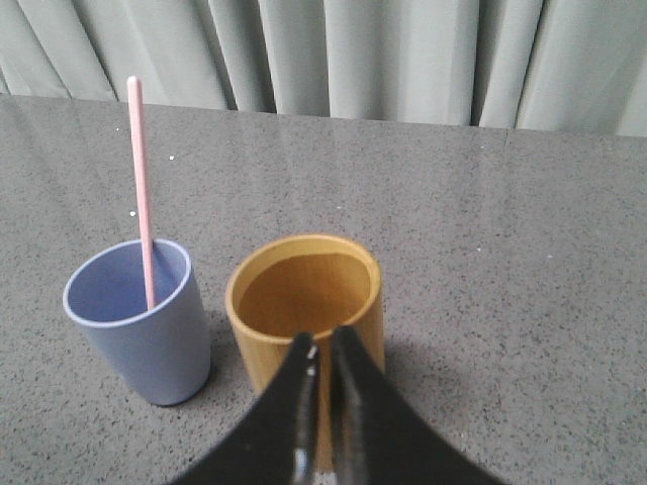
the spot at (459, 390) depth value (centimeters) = 35
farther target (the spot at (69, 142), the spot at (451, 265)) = spot at (69, 142)
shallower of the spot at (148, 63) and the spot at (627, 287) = spot at (627, 287)
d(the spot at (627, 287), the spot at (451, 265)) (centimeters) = 14
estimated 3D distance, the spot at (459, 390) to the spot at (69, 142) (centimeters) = 62
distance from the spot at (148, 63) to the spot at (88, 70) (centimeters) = 11
